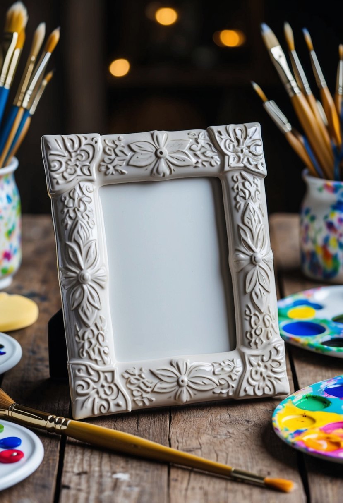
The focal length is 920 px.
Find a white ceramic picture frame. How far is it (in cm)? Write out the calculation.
Location: (94, 277)
Opposite edges: (140, 132), (184, 402)
Span in the image = √((184 − 140)² + (402 − 132)²) = 274 px
Actual span ≈ 20.4 cm
Depth = focal length × actual span / span in the image = 920 × 20.4 / 274 = 68.5 cm
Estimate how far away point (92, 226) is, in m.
0.679
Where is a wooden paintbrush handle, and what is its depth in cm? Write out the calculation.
Location: (140, 446)
Opposite edges: (63, 430), (231, 472)
Span in the image = √((231 − 63)² + (472 − 430)²) = 173 px
Actual span ≈ 11.8 cm
Depth = focal length × actual span / span in the image = 920 × 11.8 / 173 = 62.8 cm
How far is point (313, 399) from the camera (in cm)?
67.8
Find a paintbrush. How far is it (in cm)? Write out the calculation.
Location: (297, 101)
Opposite edges: (262, 24), (330, 175)
Span in the image = √((330 − 262)² + (175 − 24)²) = 166 px
Actual span ≈ 16.5 cm
Depth = focal length × actual span / span in the image = 920 × 16.5 / 166 = 91.4 cm
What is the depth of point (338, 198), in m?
0.921
